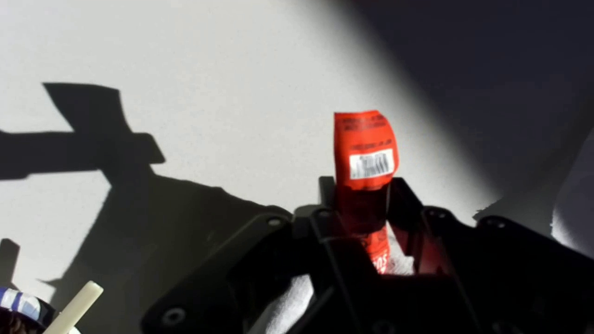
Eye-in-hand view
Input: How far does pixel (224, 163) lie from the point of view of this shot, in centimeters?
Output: approx. 25.2 cm
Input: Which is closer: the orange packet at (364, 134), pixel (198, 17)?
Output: the orange packet at (364, 134)
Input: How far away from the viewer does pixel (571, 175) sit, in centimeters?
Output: approx. 28.4 cm
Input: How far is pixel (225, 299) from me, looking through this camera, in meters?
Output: approx. 0.086 m
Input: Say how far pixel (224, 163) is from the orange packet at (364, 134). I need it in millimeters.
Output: approx. 136 mm
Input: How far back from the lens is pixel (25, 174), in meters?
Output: approx. 0.236 m
